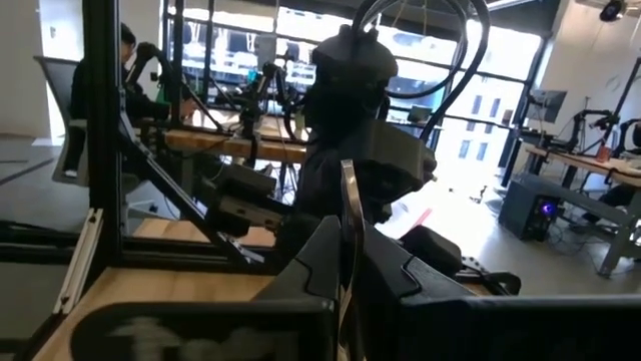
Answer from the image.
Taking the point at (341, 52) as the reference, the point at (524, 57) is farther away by 4.41 m.
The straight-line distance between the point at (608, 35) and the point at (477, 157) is 2.20 m.
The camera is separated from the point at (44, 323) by 0.42 m.
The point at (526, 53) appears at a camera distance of 4.63 m.
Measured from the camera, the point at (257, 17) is 4.33 m away.
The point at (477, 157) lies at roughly 4.93 m from the camera.
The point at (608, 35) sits 4.22 m from the camera.
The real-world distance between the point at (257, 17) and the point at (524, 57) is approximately 3.81 m.
